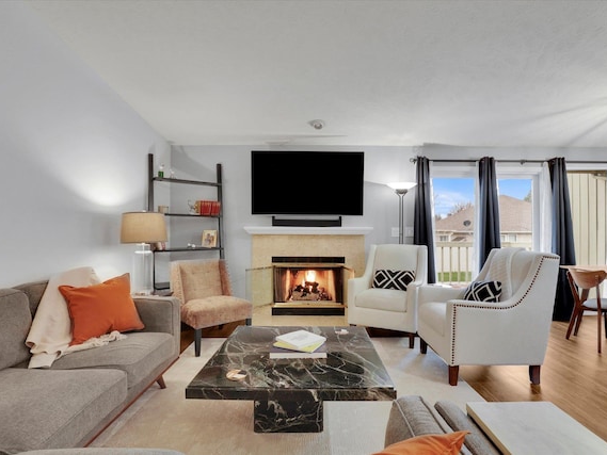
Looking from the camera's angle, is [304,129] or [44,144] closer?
[44,144]

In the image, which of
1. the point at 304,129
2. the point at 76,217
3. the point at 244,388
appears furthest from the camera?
the point at 304,129

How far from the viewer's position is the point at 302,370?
179cm

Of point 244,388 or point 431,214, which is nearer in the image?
point 244,388

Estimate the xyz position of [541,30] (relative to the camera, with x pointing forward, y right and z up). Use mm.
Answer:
(2182, 1521, 1260)

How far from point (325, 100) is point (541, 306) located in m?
2.47

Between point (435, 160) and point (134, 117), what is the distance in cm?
356

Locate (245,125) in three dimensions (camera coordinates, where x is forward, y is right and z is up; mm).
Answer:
(3910, -639, 1142)

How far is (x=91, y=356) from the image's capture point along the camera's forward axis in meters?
1.89

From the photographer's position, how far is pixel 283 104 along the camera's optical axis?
3375 millimetres

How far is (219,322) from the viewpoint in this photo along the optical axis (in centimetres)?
324

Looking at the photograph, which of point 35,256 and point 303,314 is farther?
point 303,314

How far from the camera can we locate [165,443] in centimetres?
183

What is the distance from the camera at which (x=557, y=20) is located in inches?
82.0

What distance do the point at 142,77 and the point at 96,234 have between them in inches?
53.2

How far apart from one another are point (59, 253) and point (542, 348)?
3.52 m

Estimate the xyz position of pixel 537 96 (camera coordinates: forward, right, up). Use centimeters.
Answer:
(309, 211, 118)

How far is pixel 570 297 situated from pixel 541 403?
14.0 ft

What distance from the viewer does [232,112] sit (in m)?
3.56

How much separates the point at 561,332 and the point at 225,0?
450 centimetres

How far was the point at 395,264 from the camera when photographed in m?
3.96

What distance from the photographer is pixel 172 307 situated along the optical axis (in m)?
2.48

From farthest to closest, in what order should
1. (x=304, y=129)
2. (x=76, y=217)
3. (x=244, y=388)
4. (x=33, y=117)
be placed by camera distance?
1. (x=304, y=129)
2. (x=76, y=217)
3. (x=33, y=117)
4. (x=244, y=388)
